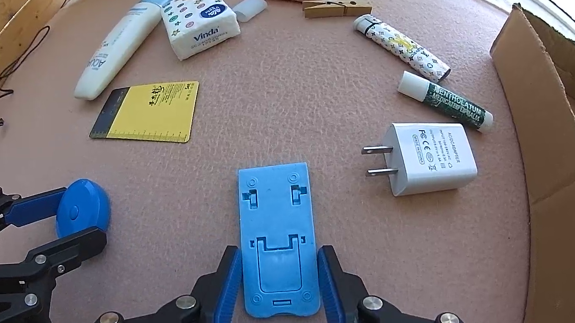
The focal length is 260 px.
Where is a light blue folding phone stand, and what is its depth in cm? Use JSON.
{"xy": [275, 206], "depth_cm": 13.0}
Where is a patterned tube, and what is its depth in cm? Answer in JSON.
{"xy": [402, 47], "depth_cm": 15.6}
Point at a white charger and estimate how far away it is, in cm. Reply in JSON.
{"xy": [425, 159], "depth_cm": 11.4}
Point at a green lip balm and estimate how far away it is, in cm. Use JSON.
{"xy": [447, 100], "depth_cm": 13.4}
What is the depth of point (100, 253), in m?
0.138
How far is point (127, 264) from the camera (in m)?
0.134
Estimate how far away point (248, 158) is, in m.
0.149
